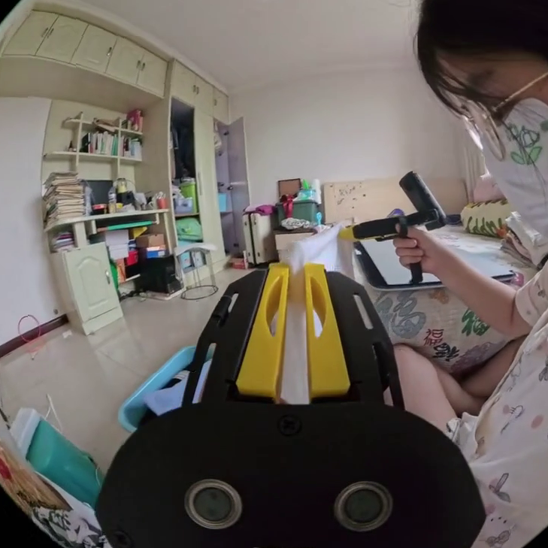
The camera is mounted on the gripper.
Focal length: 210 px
I'd like the distance from the camera to the spot at pixel (271, 182).
The spot at pixel (271, 182) sits about 302 cm away.

How far is the spot at pixel (432, 123) from where the picture was taken?
200 cm.

Is the spot at pixel (366, 75) less than 100 cm out from the lens?
no

Estimate the camera's range to the spot at pixel (305, 216).
Its depth is about 266 cm.

Is the spot at pixel (395, 170) less than 110 cm from the camera?
no

Is the spot at pixel (139, 248) more than 100 cm from where the picture was taken?
yes

